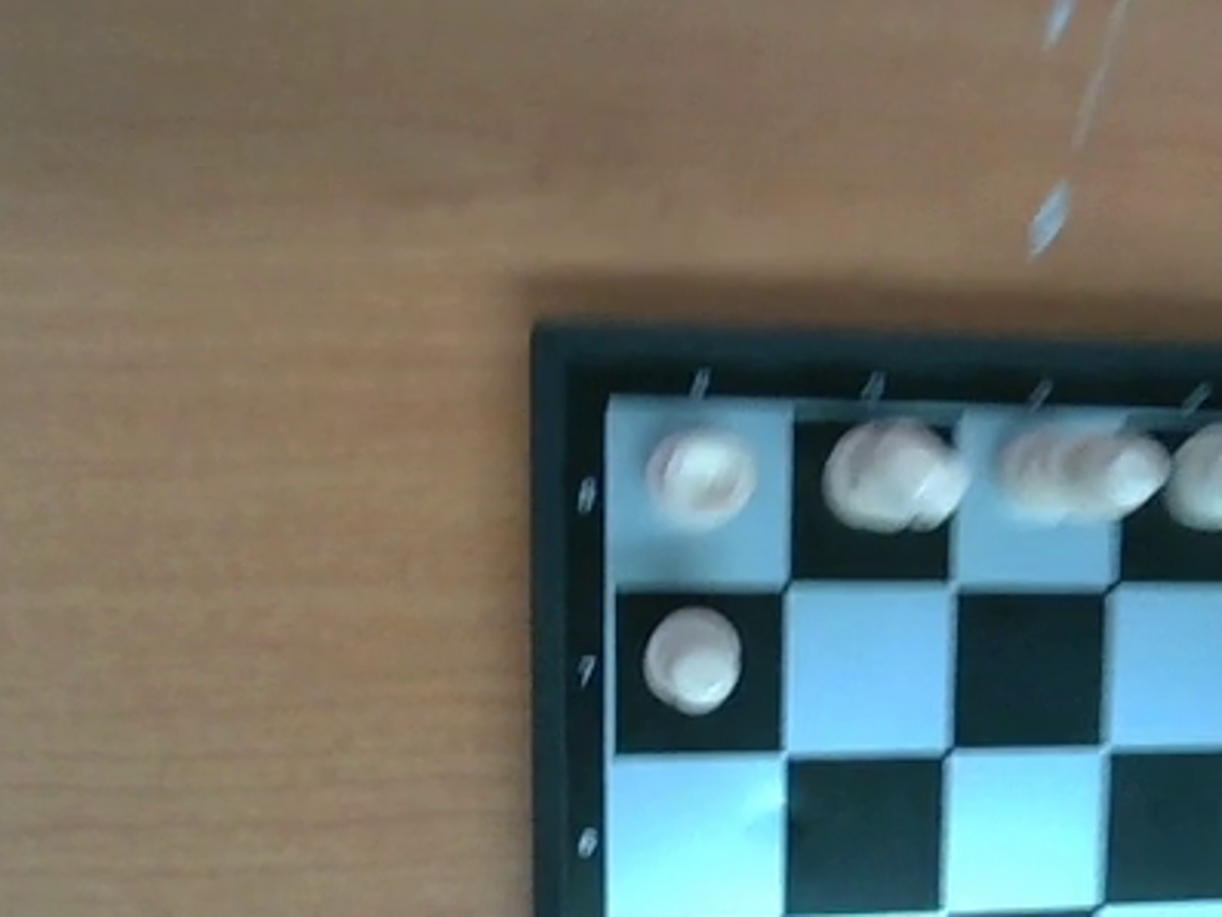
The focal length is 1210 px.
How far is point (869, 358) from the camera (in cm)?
21.9
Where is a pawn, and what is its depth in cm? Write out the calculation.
Location: (697, 647)
Edge pixels: (659, 626), (729, 696)
Apparent size = √((729 - 659)² + (696 - 626)²) = 99 px
Real size ≈ 1.8 cm
Depth = focal length × real size / apparent size = 1210 × 1.8 / 99 = 22.0 cm
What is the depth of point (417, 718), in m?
0.23
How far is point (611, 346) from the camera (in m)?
0.21
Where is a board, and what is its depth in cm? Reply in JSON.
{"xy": [875, 915], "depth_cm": 23.0}
